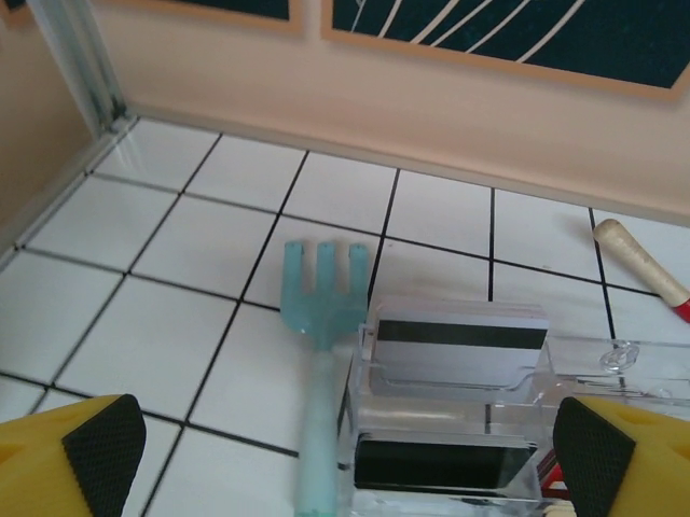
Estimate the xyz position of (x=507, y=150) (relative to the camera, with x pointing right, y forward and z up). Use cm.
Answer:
(17.2, 44.6, 11.6)

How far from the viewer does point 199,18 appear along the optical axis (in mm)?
421

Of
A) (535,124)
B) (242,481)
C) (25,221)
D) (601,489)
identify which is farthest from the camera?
(535,124)

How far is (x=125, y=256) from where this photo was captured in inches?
14.21

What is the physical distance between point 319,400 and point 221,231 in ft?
0.608

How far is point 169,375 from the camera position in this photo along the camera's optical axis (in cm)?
30.0

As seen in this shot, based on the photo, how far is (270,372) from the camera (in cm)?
30.6

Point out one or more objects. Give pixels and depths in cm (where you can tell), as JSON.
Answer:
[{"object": "clear tray", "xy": [604, 360]}, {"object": "blue toy rake", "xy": [321, 323], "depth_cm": 30.7}]

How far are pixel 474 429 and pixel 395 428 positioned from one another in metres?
0.042

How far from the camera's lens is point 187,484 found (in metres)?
0.259

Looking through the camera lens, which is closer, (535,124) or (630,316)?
(630,316)

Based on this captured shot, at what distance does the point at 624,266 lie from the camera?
1.264 ft

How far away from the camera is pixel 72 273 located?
1.141ft

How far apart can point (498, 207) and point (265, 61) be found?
0.281m

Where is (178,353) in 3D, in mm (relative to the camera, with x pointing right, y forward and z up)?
(-120, 310, -68)

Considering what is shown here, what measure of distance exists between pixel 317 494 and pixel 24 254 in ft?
1.025

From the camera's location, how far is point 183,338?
0.318 metres

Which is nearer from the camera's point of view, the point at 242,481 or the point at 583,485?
the point at 583,485
